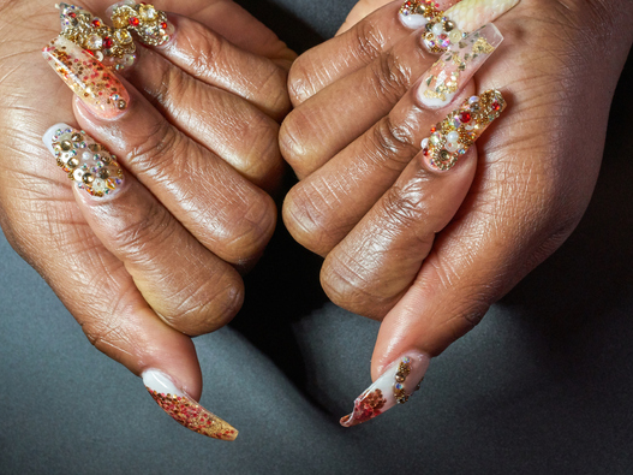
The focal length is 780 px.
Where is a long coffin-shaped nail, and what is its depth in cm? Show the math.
Location: (185, 408)
Edges: (141, 375), (233, 439)
Apparent span = √((233 − 141)² + (439 − 375)²) = 112 px
Real span ≈ 2.8 cm
Distance from the camera = focal length × real span ÷ apparent span = 780 × 2.8 ÷ 112 = 19.5 cm
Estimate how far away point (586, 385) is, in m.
0.241
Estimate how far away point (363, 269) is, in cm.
18.9
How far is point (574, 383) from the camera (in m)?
0.242
